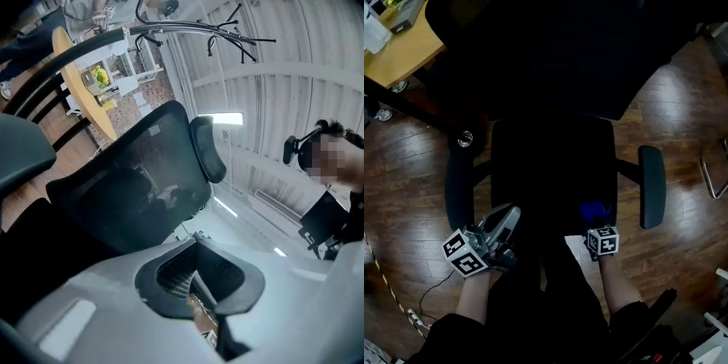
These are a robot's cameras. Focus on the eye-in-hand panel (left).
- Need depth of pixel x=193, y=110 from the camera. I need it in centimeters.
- 236.6 cm
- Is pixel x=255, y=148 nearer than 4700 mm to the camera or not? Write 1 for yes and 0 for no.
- 1
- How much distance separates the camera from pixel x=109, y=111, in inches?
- 73.8 in
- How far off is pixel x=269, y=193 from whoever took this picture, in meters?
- 2.046 m
